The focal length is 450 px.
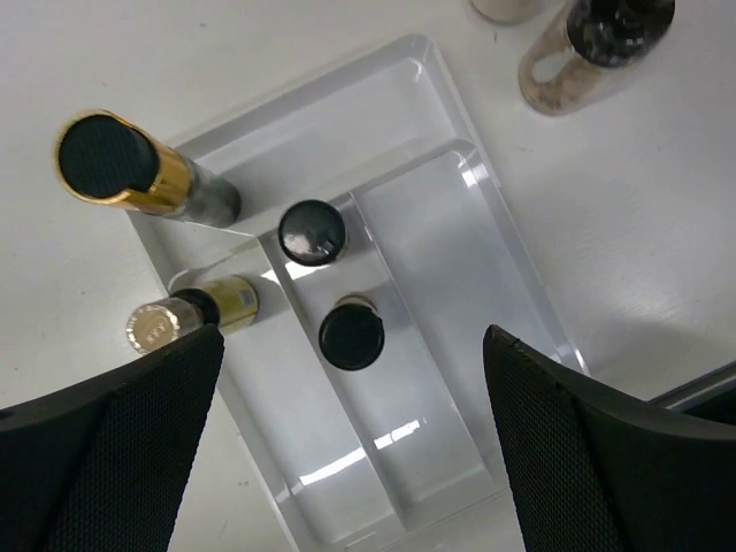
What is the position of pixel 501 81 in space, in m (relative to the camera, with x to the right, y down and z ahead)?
(0.113, -0.168, 0.380)

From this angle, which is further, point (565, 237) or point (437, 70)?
point (565, 237)

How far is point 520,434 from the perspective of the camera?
0.110 m

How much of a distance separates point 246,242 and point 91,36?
214 mm

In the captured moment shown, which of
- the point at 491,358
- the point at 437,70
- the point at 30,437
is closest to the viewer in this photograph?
the point at 30,437

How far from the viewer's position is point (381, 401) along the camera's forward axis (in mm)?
384

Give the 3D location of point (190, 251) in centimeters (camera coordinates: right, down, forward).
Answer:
(-14.9, -2.4, 37.8)

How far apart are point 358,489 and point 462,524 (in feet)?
0.318

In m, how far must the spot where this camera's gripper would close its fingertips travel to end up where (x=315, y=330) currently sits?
0.236

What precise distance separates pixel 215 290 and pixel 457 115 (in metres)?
0.228

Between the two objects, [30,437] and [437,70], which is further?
[437,70]

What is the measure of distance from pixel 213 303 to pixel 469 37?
301 millimetres

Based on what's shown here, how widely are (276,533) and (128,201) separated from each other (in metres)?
0.314

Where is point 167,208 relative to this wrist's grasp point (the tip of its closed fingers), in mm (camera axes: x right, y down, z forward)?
(-108, -57, 105)

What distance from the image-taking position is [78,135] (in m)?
0.207

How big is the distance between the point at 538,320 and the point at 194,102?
13.45 inches

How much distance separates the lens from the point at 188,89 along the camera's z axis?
1.231ft

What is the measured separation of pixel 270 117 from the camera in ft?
1.233

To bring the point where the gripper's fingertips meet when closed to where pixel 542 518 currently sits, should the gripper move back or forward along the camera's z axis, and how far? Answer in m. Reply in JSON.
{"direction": "back", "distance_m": 0.053}

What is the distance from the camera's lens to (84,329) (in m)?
0.381

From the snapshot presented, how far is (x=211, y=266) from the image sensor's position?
1.231ft

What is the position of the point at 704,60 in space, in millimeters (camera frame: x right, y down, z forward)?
(287, -188, 382)

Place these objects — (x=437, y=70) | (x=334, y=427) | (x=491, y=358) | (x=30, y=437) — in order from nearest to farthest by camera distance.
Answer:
(x=30, y=437)
(x=491, y=358)
(x=437, y=70)
(x=334, y=427)

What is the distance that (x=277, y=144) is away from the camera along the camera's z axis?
1.235 feet

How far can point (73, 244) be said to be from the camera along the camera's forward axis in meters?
0.378

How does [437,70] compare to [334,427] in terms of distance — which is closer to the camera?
[437,70]

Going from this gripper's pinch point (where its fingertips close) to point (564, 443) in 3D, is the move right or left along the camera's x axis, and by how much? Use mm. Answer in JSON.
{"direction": "right", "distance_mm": 44}
